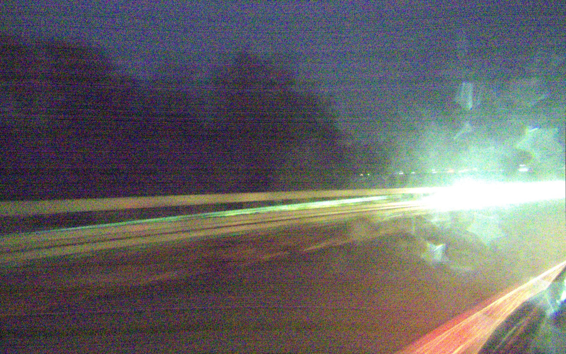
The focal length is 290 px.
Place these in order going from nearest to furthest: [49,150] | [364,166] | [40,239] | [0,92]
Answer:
[40,239], [0,92], [49,150], [364,166]

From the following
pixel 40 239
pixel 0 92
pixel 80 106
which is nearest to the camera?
pixel 40 239

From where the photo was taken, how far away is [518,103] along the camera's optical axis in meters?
2.01

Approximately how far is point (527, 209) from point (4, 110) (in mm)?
40125

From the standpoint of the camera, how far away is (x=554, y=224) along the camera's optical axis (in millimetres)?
9180

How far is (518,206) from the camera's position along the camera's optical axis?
12.8 meters

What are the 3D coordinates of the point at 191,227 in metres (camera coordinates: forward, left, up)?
(19.35, 5.83, -3.40)

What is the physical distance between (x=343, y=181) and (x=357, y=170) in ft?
7.52

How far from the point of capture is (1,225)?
3728mm

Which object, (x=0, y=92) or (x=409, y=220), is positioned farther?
(x=0, y=92)

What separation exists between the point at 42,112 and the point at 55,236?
13.9 metres

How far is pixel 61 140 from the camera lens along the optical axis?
27.3 meters

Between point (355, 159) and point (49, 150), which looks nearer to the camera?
point (49, 150)

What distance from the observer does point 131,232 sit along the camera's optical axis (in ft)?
59.8

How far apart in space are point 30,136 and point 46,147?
347cm

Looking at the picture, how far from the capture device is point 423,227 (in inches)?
335

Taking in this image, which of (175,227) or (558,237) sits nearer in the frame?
(558,237)

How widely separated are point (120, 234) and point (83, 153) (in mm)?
27328

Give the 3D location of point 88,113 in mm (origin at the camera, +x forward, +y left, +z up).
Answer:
(27705, 18059, 5475)

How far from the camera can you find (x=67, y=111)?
2641cm

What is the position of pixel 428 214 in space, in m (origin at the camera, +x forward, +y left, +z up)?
(9.68, -4.93, -1.29)

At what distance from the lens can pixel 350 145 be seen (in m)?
38.5

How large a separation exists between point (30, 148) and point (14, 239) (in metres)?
15.1
